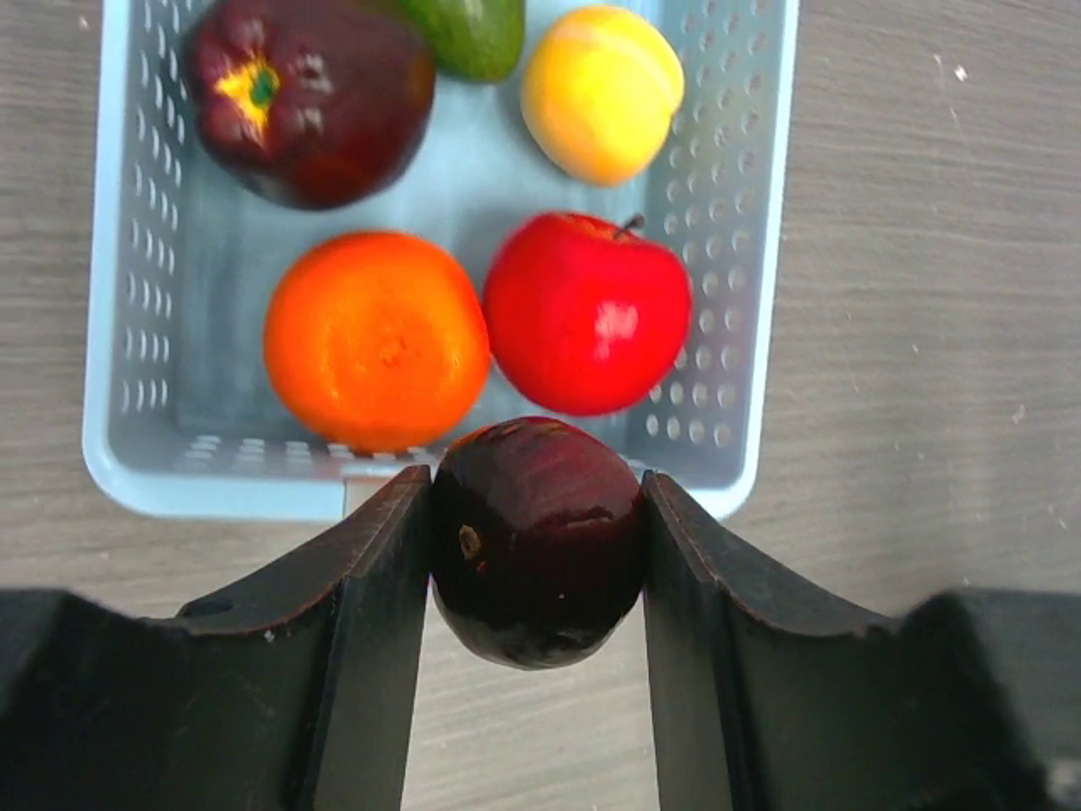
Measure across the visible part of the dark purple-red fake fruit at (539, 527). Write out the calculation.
Physical span ≈ 4.9 cm
Edge pixels: (539, 418), (539, 668)
Span in the image = 668 - 418 = 250 px
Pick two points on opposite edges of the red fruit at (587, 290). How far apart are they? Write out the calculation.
Physical span ≈ 7.2 cm
Edge pixels: (587, 217), (587, 414)
Span in the image = 414 - 217 = 197 px
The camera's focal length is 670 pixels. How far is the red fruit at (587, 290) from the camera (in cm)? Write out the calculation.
Distance = focal length · physical span / span in the image = 670 · 7.2 / 197 = 24.5 cm
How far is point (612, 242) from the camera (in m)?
0.234
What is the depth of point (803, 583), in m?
0.084
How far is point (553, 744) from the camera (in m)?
0.310
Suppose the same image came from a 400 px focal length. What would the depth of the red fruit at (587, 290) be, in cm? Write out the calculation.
Distance = focal length · physical span / span in the image = 400 · 7.2 / 197 = 14.6 cm
